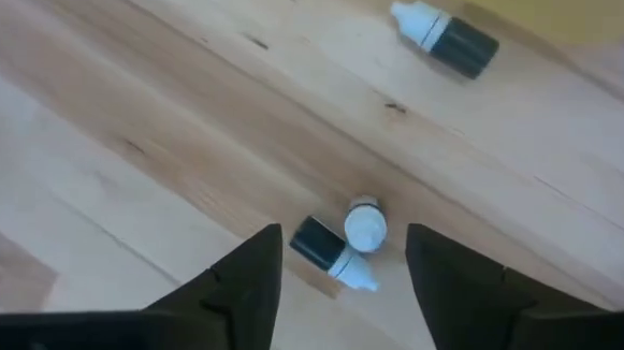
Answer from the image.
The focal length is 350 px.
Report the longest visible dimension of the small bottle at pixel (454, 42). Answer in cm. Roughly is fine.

about 5 cm

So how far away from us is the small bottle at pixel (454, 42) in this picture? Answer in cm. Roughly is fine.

about 15 cm

